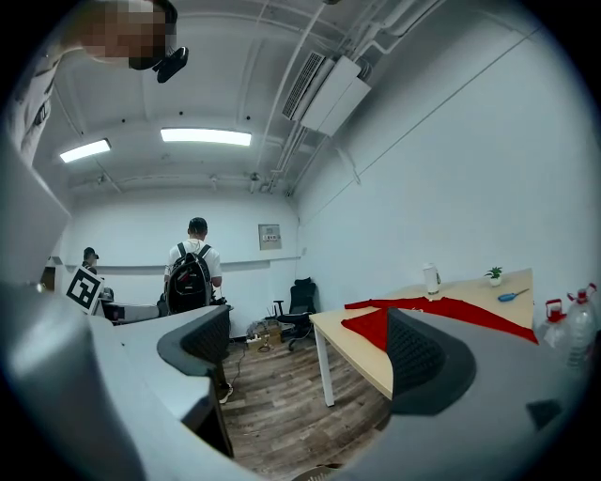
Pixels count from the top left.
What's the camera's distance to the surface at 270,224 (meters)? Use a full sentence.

Measured from the camera, the surface at 270,224 is 2.863 meters away.

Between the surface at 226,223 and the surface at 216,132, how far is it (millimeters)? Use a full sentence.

The distance from the surface at 216,132 to the surface at 226,223 is 1553 millimeters.

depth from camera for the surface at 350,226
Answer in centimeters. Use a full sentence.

Looking through the camera, the surface at 350,226 is about 181.0 centimeters away.

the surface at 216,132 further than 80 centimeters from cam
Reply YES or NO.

YES

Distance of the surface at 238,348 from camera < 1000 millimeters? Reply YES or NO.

NO

